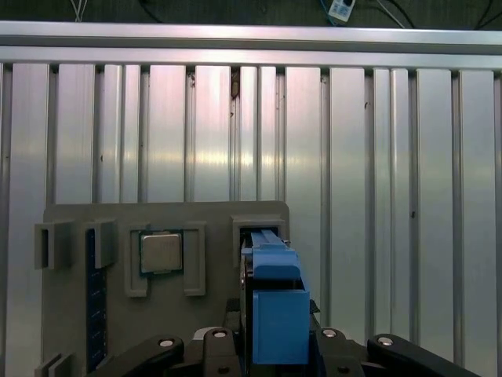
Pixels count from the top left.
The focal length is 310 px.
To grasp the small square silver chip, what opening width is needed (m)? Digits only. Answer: 0.031
